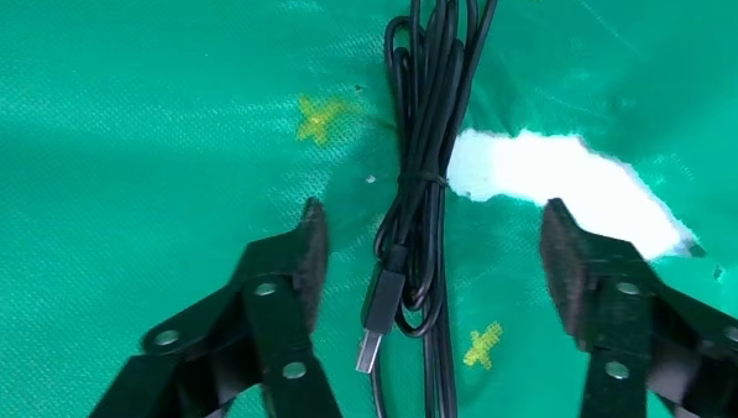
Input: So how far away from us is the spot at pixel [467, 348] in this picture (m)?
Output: The spot at pixel [467, 348] sits about 0.194 m away.
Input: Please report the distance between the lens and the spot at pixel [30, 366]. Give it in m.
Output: The camera is 0.170 m from the spot at pixel [30, 366].
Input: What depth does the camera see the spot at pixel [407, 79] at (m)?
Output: The camera is 0.176 m from the spot at pixel [407, 79].
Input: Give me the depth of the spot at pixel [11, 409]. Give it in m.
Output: Depth: 0.170 m.
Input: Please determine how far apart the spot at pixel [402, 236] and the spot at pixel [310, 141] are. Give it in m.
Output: 0.044 m or so.
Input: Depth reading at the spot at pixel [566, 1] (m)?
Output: 0.189 m.
